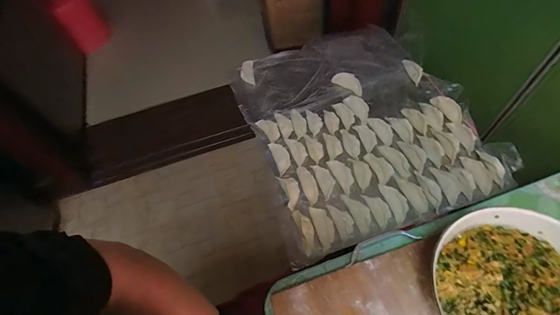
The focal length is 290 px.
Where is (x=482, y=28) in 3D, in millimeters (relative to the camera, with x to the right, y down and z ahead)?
(613, -388, 888)

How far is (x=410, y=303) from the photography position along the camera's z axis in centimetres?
38.2

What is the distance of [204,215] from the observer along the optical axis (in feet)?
3.39

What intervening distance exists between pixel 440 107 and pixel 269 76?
1.257 ft

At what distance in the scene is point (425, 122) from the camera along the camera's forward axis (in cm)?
57.0

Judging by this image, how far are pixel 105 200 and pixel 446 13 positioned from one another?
1.31 meters

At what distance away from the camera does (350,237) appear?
1.609 feet

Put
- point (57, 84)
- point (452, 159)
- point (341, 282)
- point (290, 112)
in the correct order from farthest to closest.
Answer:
point (57, 84) > point (290, 112) > point (452, 159) > point (341, 282)

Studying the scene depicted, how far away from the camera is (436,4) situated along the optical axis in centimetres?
86.5

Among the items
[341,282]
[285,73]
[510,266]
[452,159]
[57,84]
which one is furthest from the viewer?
[57,84]

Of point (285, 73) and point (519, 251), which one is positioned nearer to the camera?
point (519, 251)

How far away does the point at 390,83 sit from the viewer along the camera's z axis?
660mm

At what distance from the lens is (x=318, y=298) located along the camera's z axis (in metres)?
0.40

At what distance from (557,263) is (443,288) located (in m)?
0.13

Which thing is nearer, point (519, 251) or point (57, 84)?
point (519, 251)

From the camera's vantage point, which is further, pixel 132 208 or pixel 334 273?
pixel 132 208

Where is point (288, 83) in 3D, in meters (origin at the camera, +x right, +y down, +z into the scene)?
(0.019, -0.176, 0.699)

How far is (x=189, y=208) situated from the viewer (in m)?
1.05

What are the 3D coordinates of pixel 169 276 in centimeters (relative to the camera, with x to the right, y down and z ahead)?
(-11.1, 11.9, 29.4)

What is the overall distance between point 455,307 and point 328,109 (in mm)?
411

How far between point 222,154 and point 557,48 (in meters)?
1.02

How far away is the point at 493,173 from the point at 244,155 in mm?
862

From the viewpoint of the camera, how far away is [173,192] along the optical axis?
1.07 metres
